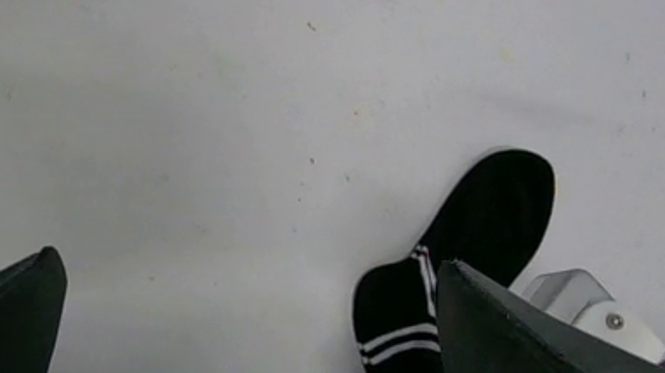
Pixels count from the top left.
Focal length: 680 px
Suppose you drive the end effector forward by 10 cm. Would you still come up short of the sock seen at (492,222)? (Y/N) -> Y
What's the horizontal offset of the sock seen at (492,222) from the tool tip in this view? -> right 146 mm
